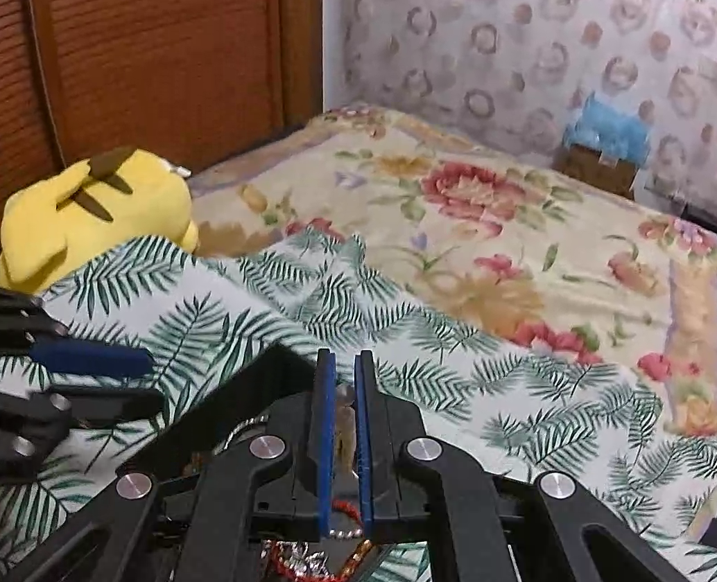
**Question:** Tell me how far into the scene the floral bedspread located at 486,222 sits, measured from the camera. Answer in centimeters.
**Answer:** Its depth is about 96.4cm.

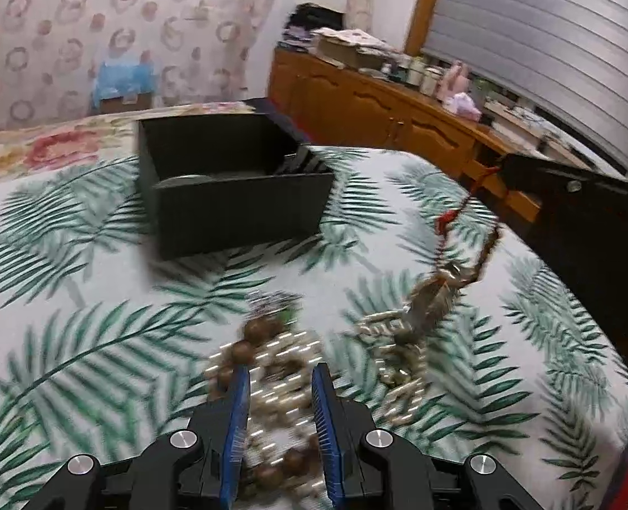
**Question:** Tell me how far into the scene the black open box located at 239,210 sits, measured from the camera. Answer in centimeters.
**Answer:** Its depth is about 21.6cm.

